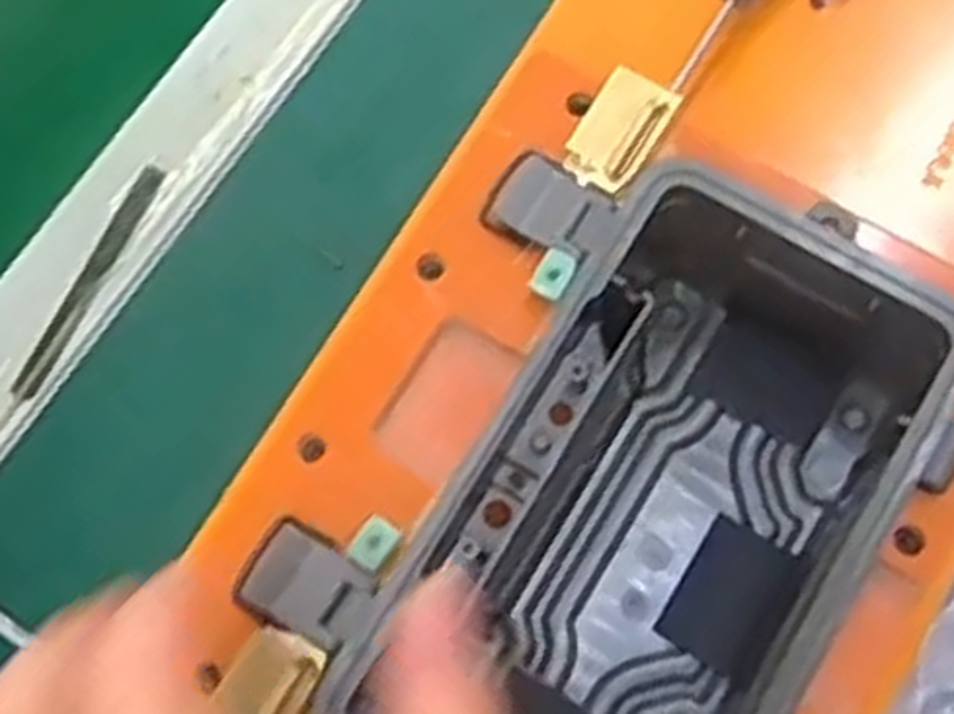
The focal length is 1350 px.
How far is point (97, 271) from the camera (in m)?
0.463
